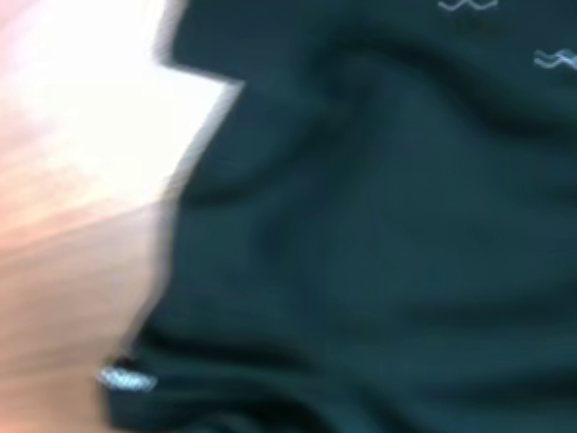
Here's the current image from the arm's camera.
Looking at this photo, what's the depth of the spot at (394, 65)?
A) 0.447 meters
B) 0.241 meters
B
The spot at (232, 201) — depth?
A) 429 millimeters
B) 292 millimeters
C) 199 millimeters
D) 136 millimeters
B
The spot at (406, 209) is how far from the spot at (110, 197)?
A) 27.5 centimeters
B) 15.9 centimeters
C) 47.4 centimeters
B
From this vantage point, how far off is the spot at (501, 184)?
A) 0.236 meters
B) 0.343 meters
A
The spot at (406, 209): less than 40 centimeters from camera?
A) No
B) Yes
B
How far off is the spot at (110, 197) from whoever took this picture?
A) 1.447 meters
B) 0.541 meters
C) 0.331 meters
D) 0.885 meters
C
